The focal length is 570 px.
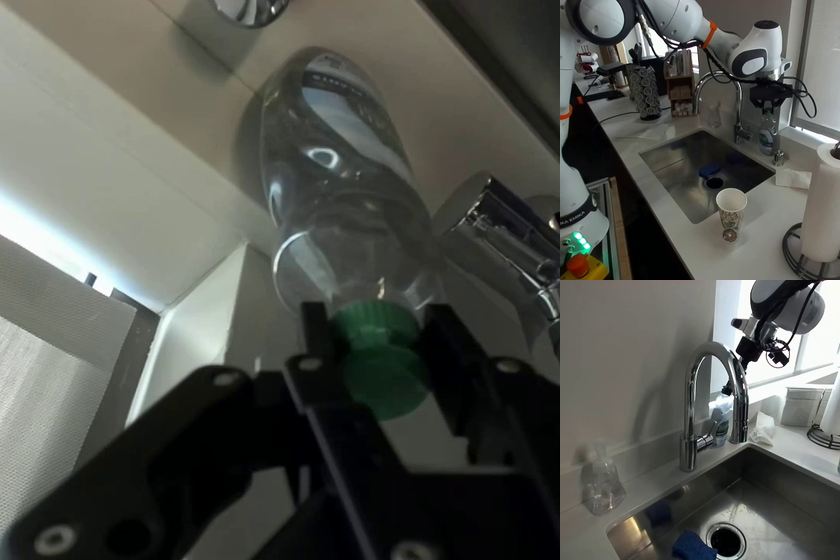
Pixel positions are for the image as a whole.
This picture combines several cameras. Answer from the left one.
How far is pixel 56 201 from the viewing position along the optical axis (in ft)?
0.968

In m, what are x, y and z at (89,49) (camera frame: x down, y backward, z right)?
(-0.104, -0.257, -0.086)

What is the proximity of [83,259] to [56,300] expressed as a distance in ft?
0.104

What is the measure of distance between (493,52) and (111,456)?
494mm

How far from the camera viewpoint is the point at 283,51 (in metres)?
0.320

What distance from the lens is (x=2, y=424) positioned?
25.2cm

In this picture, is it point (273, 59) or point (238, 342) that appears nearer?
point (238, 342)

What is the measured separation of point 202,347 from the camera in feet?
0.910

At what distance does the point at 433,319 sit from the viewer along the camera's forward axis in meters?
0.159

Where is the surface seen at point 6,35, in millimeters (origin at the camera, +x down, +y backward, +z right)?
(-104, -241, -116)

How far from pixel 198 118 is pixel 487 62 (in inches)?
12.05

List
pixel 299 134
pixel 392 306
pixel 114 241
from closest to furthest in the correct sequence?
pixel 392 306 → pixel 299 134 → pixel 114 241

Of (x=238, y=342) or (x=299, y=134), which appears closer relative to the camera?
(x=299, y=134)

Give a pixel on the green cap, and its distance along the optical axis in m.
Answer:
(386,381), 0.153 m

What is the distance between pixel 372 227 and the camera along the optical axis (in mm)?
182

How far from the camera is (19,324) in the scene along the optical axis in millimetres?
280

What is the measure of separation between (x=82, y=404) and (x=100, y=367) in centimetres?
2.3

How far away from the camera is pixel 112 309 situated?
1.054 feet
